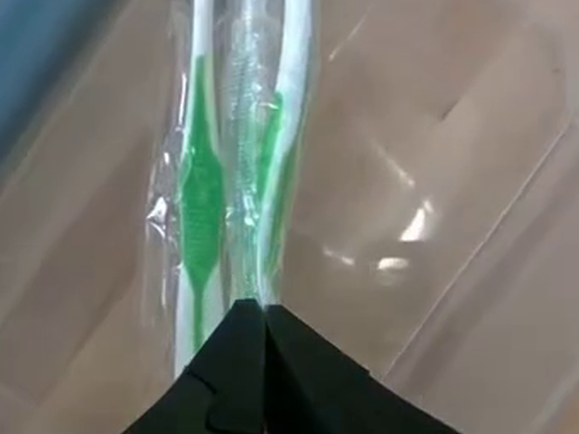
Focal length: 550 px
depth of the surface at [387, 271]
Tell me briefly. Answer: 15.9cm, roughly.
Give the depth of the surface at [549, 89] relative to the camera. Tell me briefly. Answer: It's about 16.3cm away.
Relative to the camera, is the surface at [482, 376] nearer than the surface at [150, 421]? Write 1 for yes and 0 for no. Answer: 0
